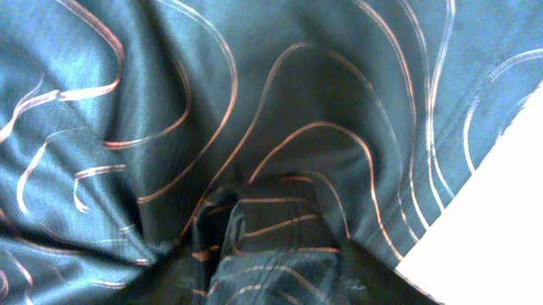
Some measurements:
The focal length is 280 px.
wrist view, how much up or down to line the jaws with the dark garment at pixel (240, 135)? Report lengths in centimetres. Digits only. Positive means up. 3.5
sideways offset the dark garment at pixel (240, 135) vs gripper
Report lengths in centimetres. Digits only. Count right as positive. -1.0
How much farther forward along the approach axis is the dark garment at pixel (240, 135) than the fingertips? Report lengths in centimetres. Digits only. 2.2
